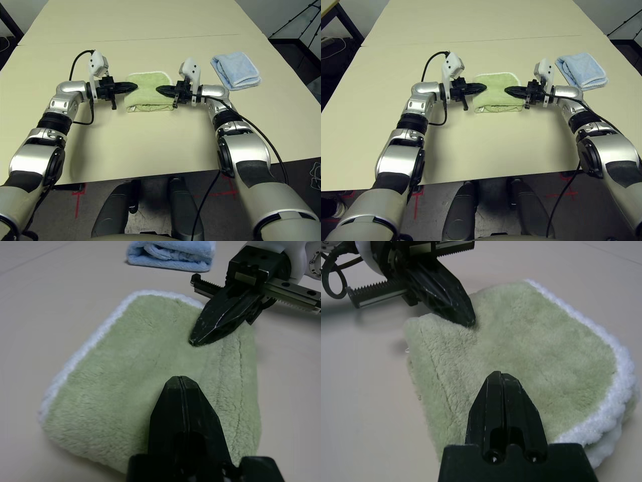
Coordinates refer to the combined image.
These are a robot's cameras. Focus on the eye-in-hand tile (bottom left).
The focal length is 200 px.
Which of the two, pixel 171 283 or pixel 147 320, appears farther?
pixel 171 283

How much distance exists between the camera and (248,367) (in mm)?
166

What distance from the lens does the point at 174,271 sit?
34.6cm

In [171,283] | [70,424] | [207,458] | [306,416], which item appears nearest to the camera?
[207,458]

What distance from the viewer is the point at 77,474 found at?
0.125 m

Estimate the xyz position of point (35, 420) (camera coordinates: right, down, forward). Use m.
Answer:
(-0.093, 0.042, 0.146)

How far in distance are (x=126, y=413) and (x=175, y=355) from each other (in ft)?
0.225

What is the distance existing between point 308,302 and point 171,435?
0.531 ft

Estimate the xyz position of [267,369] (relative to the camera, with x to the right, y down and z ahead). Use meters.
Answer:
(0.109, 0.005, 0.201)

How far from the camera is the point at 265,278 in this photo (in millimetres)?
173

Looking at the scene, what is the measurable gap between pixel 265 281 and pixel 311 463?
0.150 metres

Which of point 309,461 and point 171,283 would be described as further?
point 171,283

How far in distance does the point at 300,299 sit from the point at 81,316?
221 mm

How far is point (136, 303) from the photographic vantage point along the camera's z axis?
212mm

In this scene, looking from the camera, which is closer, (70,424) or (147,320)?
(70,424)

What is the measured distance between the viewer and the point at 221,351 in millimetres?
176

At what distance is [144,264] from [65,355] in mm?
243

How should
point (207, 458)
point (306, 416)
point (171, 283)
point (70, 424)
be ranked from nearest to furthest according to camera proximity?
point (207, 458) → point (70, 424) → point (306, 416) → point (171, 283)

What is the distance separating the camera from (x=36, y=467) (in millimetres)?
126

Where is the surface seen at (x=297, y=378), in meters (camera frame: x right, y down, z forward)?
(0.136, 0.014, 0.196)

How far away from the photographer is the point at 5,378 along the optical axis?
0.168 m

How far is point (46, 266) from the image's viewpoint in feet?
1.071

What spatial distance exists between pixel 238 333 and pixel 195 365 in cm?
6.3
